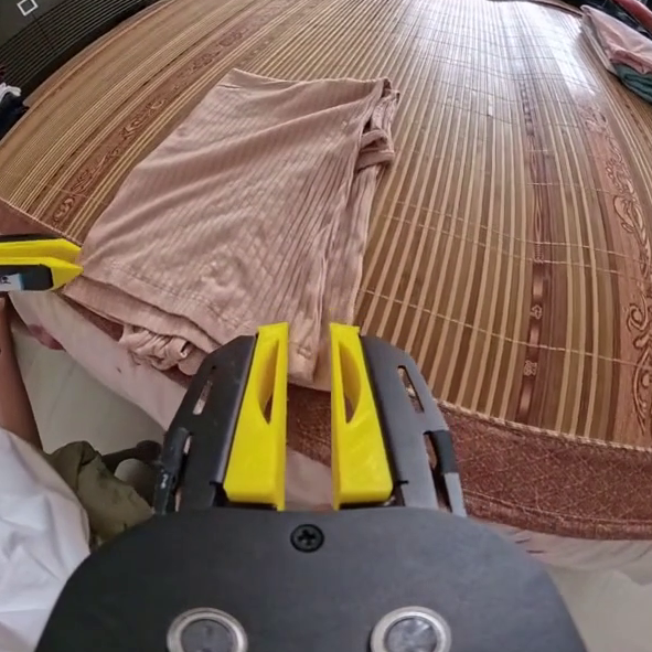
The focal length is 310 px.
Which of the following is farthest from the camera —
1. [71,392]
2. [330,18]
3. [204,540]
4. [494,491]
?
[71,392]

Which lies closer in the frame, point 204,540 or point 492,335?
point 204,540

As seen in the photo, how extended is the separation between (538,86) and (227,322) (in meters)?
0.521

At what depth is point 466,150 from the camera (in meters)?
0.275

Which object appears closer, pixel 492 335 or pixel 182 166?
pixel 492 335

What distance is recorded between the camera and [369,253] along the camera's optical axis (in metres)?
0.248

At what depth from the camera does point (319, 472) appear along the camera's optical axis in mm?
202

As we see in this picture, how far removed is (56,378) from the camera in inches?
35.48

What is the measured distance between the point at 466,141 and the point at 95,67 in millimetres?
920

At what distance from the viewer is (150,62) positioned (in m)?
0.438

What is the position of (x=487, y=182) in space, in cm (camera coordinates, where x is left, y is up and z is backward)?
(-16.0, 13.6, -26.0)

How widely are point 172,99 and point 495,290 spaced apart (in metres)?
0.516

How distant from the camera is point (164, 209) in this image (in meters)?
0.277

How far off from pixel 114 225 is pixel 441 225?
0.333m

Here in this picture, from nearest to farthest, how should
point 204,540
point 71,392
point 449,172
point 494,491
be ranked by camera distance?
point 204,540, point 494,491, point 449,172, point 71,392

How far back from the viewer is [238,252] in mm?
254

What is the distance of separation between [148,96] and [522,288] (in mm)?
610

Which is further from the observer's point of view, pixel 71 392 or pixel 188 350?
pixel 71 392

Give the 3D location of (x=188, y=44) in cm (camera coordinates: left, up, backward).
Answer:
(29.5, 59.1, -44.3)

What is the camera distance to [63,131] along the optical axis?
0.391 meters

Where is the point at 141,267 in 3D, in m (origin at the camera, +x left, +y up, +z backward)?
(0.173, 0.051, -0.256)

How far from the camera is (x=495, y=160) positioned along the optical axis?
0.268 m

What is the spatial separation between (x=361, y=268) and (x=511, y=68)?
44.6 cm
